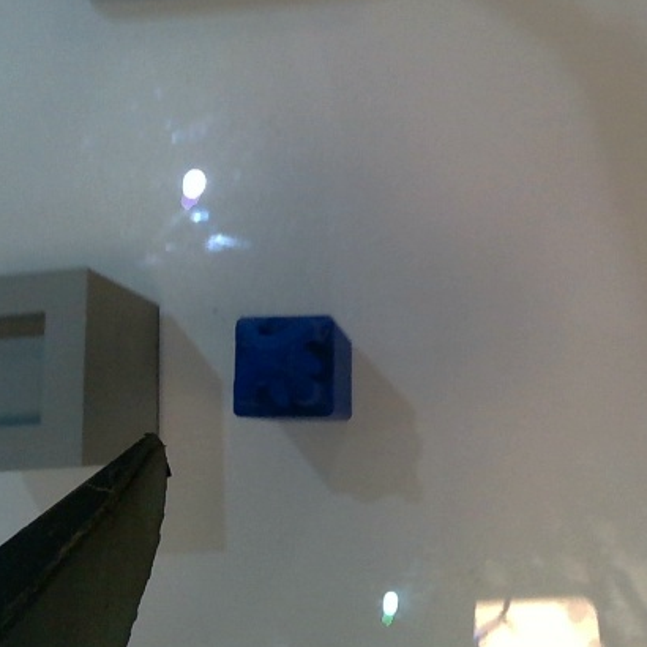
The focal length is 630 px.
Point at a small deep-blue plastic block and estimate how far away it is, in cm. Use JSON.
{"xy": [291, 365], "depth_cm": 27.8}
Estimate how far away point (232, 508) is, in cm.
34.0
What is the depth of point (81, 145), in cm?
40.2
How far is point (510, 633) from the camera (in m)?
0.318
